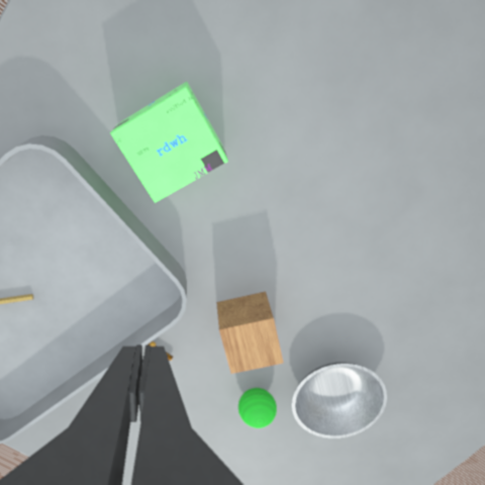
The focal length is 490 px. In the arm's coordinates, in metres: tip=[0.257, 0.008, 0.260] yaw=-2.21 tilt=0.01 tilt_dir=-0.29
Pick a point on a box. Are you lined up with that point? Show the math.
Box: pixel (170, 142)
Spot straight below the gripper: (175, 144)
Offset right in the image ~ -0.004 m
Offset up in the image ~ 0.002 m
Image right, in the arm's axes = (cos(yaw), sin(yaw)) = (cos(-2.21), sin(-2.21)) = (-0.597, -0.803)
Image up, in the arm's axes = (-sin(yaw), cos(yaw)) = (0.803, -0.597)
Move = offset right * image right + offset up * image up = -0.004 * (-0.597, -0.803) + 0.002 * (0.803, -0.597) = (0.004, 0.002) m
Goal = tip + move = (0.257, 0.008) + (0.004, 0.002) = (0.261, 0.010) m
Distance to move = sqrt(0.004**2 + 0.002**2) = 0.004 m
Lined up (within 0.02 m)? 0.004 < 0.02, so yes
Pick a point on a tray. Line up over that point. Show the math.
Tray: pixel (17, 256)
Spot straight below the gripper: (175, 144)
Offset right in the image ~ -0.150 m
Offset up in the image ~ -0.113 m
Image right, in the arm's axes = (cos(yaw), sin(yaw)) = (cos(-2.21), sin(-2.21)) = (-0.597, -0.803)
Image up, in the arm's axes = (-sin(yaw), cos(yaw)) = (0.803, -0.597)
Move = offset right * image right + offset up * image up = -0.150 * (-0.597, -0.803) + (-0.113) * (0.803, -0.597) = (-0.001, 0.188) m
Goal = tip + move = (0.257, 0.008) + (-0.001, 0.188) = (0.256, 0.196) m
Distance to move = sqrt((-0.001)**2 + 0.188**2) = 0.188 m
Lined up before the move (within 0.02 m)? 0.188 >= 0.02, so no
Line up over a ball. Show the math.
Ball: pixel (257, 407)
Spot straight below the gripper: (175, 144)
Offset right in the image ~ 0.077 m
Offset up in the image ~ -0.263 m
Image right, in the arm's axes = (cos(yaw), sin(yaw)) = (cos(-2.21), sin(-2.21)) = (-0.597, -0.803)
Image up, in the arm's axes = (-sin(yaw), cos(yaw)) = (0.803, -0.597)
Move = offset right * image right + offset up * image up = 0.077 * (-0.597, -0.803) + (-0.263) * (0.803, -0.597) = (-0.257, 0.095) m
Goal = tip + move = (0.257, 0.008) + (-0.257, 0.095) = (0.000, 0.103) m
Distance to move = sqrt((-0.257)**2 + 0.095**2) = 0.274 m
Lined up before the move (within 0.02 m)? 0.274 >= 0.02, so no
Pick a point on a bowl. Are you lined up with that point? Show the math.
Bowl: pixel (338, 400)
Spot straight below the gripper: (175, 144)
Offset right in the image ~ 0.170 m
Offset up in the image ~ -0.280 m
Image right, in the arm's axes = (cos(yaw), sin(yaw)) = (cos(-2.21), sin(-2.21)) = (-0.597, -0.803)
Image up, in the arm's axes = (-sin(yaw), cos(yaw)) = (0.803, -0.597)
Move = offset right * image right + offset up * image up = 0.170 * (-0.597, -0.803) + (-0.280) * (0.803, -0.597) = (-0.326, 0.031) m
Goal = tip + move = (0.257, 0.008) + (-0.326, 0.031) = (-0.069, 0.039) m
Distance to move = sqrt((-0.326)**2 + 0.031**2) = 0.327 m
Lined up (within 0.02 m)? 0.327 >= 0.02, so no
